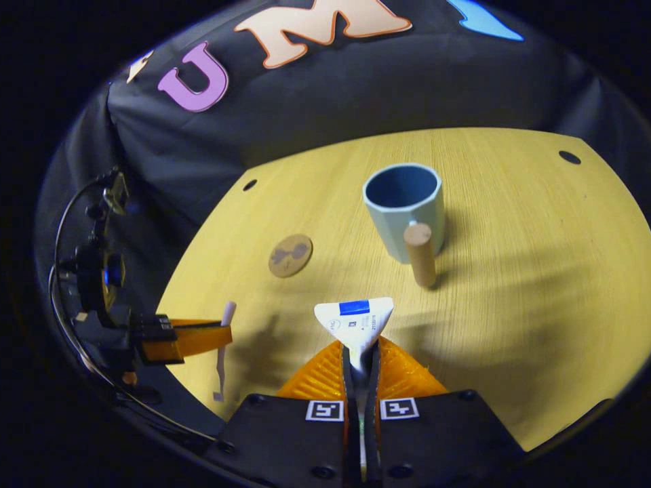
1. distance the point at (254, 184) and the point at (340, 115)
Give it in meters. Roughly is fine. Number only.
0.32
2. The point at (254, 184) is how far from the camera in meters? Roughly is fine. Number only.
0.60
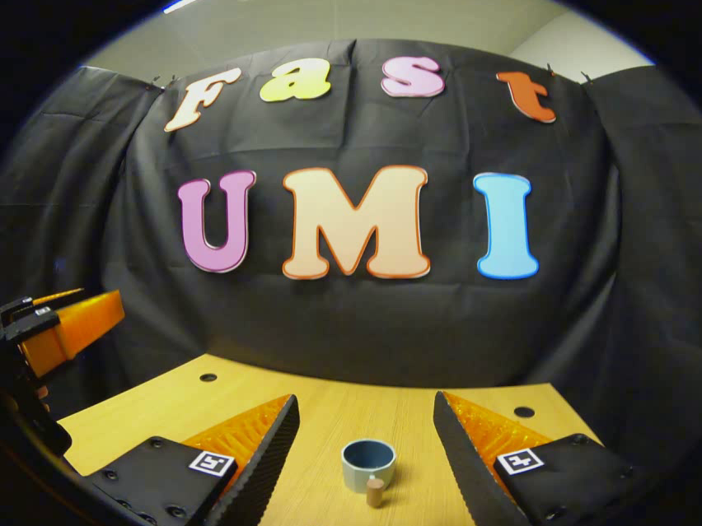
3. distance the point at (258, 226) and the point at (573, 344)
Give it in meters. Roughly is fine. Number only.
0.95
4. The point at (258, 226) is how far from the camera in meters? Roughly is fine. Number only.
0.64
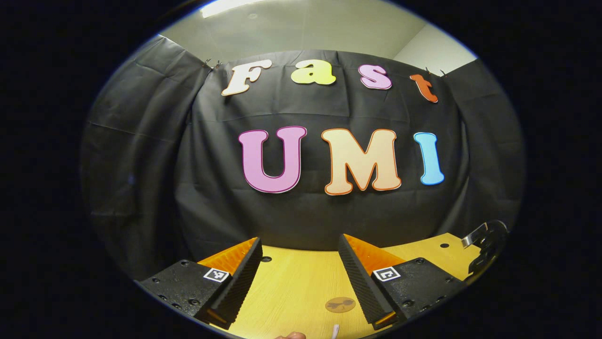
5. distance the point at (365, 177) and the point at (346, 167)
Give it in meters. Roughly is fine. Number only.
0.08
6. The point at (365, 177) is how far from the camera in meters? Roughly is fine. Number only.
0.50
